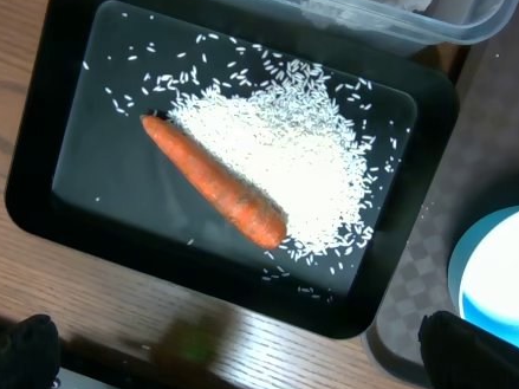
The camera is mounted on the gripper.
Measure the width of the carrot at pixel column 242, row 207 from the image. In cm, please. 2.4 centimeters
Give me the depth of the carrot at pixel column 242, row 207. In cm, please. 26.6 centimeters
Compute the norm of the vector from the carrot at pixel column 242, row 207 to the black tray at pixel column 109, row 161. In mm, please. 113 millimeters
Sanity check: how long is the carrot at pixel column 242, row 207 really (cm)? 13.3 centimeters
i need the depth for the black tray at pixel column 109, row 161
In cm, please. 29.7 centimeters
